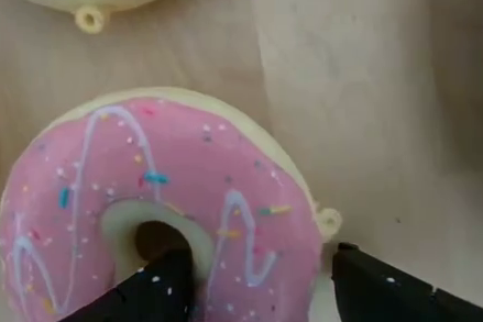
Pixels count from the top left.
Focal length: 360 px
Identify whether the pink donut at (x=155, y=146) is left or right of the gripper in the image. The pink donut at (x=155, y=146)? left.
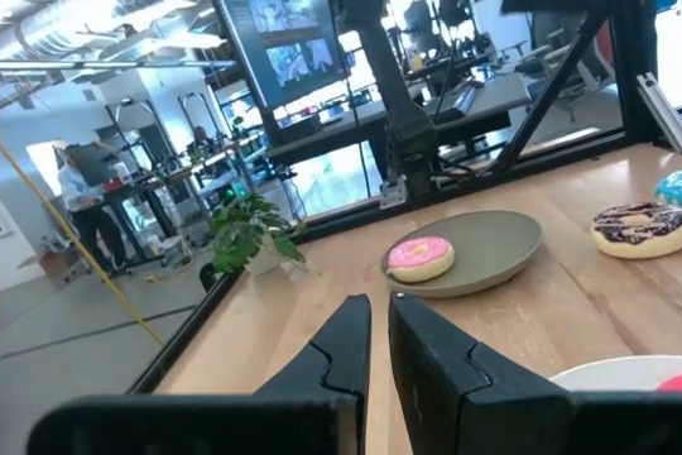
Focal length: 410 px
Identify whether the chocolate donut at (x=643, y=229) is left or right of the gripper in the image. The chocolate donut at (x=643, y=229)? right.
